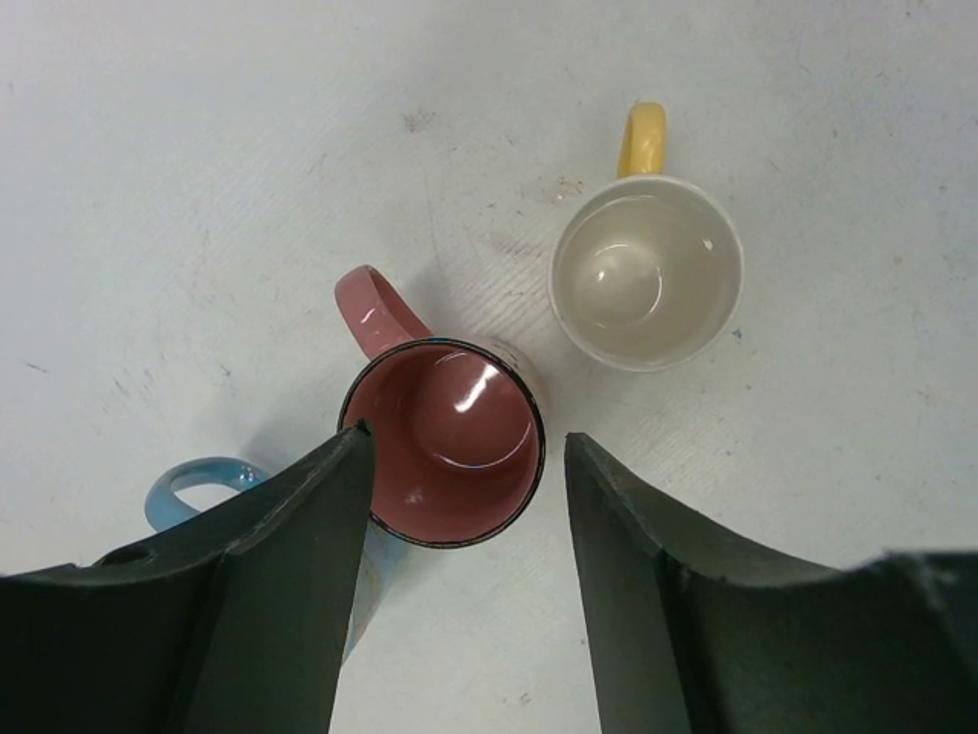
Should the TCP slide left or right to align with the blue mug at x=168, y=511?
Left.

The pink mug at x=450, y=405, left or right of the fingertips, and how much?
1.8 cm left.

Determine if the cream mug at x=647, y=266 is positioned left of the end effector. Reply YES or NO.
NO.

